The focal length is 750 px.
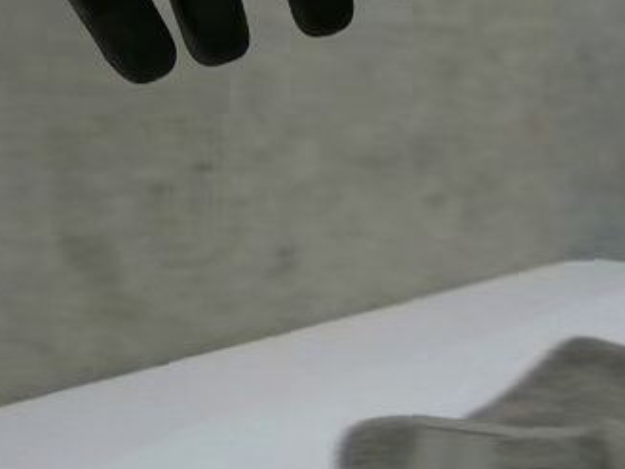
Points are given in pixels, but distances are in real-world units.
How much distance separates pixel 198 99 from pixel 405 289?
0.306 meters

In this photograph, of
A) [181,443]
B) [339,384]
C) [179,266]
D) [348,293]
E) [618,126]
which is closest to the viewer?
[181,443]

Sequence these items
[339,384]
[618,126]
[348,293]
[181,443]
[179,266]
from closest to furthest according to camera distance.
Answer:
1. [181,443]
2. [339,384]
3. [179,266]
4. [348,293]
5. [618,126]

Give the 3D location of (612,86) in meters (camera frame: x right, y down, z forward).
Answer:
(0.422, -0.209, 1.000)

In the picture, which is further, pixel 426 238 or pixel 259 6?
pixel 426 238

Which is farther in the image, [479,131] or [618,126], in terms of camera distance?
[618,126]

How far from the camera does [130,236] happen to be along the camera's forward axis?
65.0cm

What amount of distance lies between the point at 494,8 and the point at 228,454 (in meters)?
0.635

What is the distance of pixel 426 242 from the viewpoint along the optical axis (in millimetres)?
828

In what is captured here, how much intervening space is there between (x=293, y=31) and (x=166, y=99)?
0.483 ft

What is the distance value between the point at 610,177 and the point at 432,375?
60.3 cm

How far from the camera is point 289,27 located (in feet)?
2.358

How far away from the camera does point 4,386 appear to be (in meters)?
0.606

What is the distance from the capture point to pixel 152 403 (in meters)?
0.566

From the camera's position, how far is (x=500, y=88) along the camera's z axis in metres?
0.879

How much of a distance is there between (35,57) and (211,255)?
0.217 m

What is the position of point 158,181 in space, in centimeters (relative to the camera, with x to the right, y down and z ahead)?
(-12.9, -4.6, 66.0)

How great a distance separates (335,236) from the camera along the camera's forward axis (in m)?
0.762

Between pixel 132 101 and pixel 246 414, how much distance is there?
0.286 m

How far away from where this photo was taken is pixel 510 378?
50.9 centimetres

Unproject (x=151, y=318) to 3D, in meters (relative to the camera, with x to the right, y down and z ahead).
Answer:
(-0.136, 0.071, 0.664)

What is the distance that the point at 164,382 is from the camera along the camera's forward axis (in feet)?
2.010

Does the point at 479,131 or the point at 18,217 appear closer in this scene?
the point at 18,217
